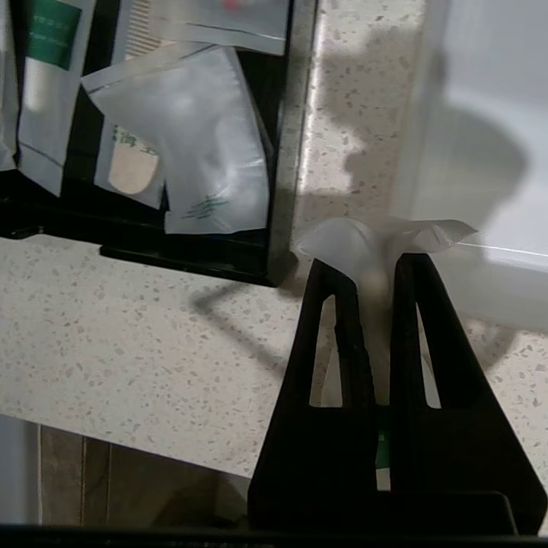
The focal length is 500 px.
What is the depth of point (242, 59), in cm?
22.7
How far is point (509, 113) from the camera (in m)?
0.345
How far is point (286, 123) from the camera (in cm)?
23.0
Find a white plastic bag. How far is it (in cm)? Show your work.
Position in the image: (172, 93)
Edge pixels: (153, 52), (215, 233)
Size in the image = √((215 - 153)² + (233 - 52)²) = 191 px
Physical size ≈ 8.8 cm
Distance from the camera = focal length · physical size / size in the image = 500 · 8.8 / 191 = 23.0 cm
